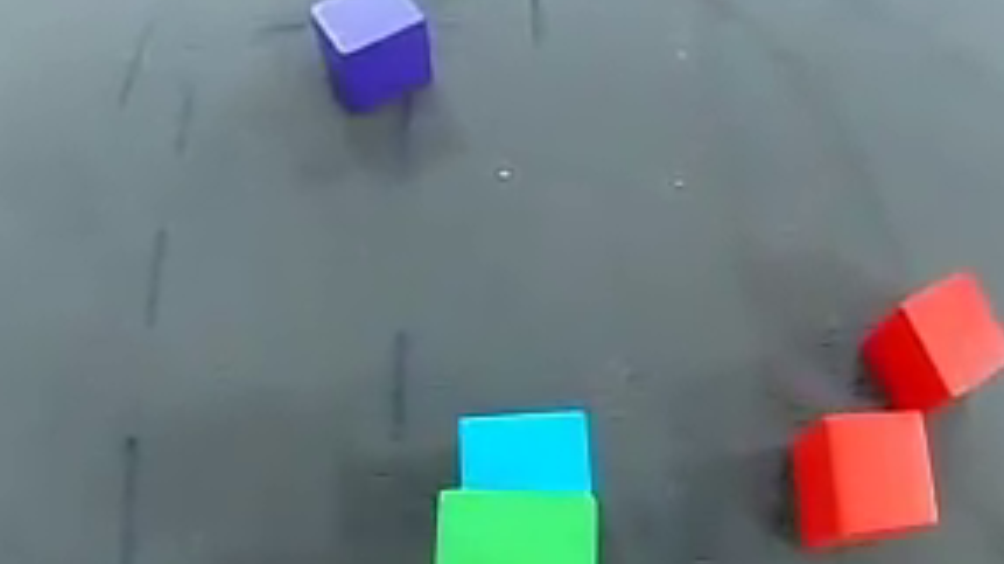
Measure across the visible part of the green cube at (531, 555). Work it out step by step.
Physical span ≈ 3.0 cm
Endpoints: (439, 555), (596, 555)
Apparent span = 596 - 439 = 157 px
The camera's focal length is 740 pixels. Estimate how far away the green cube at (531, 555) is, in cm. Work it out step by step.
Distance from the camera = focal length * physical span / apparent span = 740 * 3.0 / 157 = 14.1 cm
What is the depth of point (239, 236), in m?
0.22
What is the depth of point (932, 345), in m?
0.18
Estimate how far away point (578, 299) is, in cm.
21.7
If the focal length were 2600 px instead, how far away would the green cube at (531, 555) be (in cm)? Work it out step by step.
Distance from the camera = focal length * physical span / apparent span = 2600 * 3.0 / 157 = 49.7 cm
